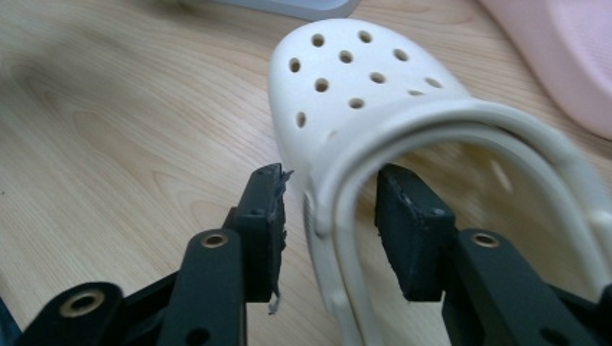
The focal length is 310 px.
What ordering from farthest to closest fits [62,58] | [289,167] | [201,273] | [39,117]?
[62,58], [39,117], [289,167], [201,273]

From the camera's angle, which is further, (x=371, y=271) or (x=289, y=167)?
(x=371, y=271)

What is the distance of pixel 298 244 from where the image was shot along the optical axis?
0.183m

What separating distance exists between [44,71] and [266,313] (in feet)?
1.177

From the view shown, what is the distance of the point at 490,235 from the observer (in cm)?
7.1

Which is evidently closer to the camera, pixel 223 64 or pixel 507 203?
pixel 507 203

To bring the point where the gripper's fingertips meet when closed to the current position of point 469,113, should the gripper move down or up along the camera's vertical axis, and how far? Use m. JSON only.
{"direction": "up", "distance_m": 0.023}

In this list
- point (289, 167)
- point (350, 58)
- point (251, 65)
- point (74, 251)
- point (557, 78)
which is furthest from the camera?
point (251, 65)

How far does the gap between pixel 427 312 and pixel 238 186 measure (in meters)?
0.134

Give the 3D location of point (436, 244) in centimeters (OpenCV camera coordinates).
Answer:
(3.1, 1.7, 7.3)

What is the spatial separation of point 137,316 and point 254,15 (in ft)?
0.954

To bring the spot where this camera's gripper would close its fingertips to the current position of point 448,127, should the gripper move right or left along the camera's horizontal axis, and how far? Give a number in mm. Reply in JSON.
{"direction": "right", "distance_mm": 32}

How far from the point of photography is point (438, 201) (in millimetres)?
78

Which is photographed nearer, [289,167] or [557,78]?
[289,167]

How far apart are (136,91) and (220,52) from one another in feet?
0.276

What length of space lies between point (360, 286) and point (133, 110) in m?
0.260

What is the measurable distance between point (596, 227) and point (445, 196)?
8.3 cm

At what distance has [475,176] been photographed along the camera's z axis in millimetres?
175

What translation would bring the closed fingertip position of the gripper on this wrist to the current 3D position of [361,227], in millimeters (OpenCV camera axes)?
(23, 25, 67)

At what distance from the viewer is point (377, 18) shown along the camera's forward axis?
25.4 centimetres

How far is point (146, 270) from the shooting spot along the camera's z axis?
19.9 centimetres

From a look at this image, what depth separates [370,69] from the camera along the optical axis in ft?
0.445

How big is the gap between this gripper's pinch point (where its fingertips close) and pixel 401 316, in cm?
8.7

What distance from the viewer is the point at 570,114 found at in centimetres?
17.6

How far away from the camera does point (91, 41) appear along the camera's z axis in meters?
0.340

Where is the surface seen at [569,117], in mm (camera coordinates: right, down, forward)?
(153, -32, 181)

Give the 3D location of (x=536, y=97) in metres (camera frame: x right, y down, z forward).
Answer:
(0.141, -0.046, 0.191)
